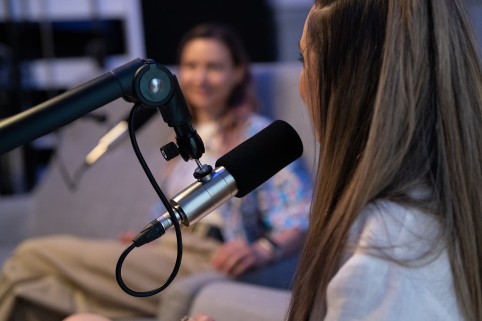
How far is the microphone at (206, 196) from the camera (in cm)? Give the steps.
Edge pixels: (133, 242), (297, 133)
Real span across the view ~ 22.4 cm
Span in pixels = sqrt((297 - 133)**2 + (242 - 133)**2) = 197 px
Focal length ~ 560 px
Distance from the camera = focal length * real span / span in pixels = 560 * 22.4 / 197 = 63.7 cm
